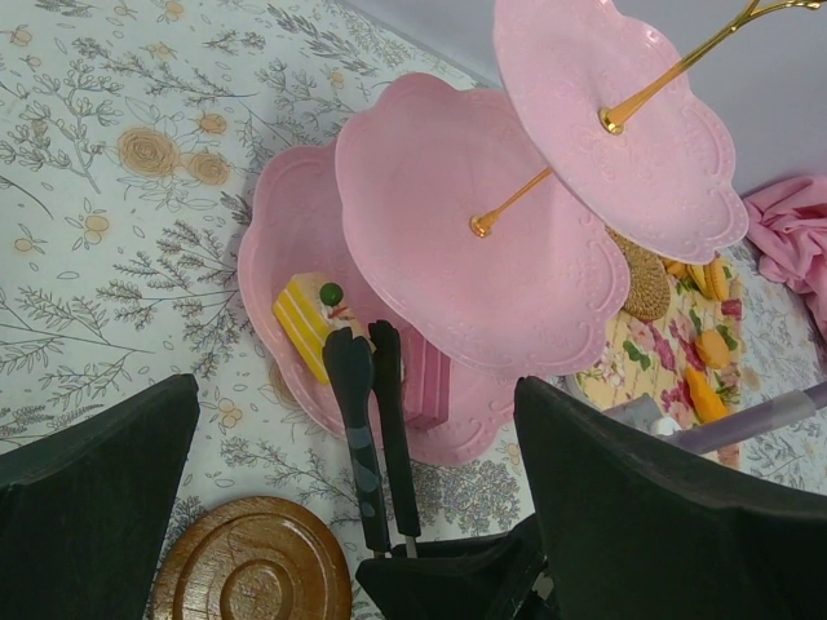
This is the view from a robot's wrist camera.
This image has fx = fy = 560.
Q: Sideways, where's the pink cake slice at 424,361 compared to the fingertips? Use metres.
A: right by 0.042 metres
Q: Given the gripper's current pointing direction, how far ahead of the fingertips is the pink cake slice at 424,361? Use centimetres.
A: about 13.7 centimetres
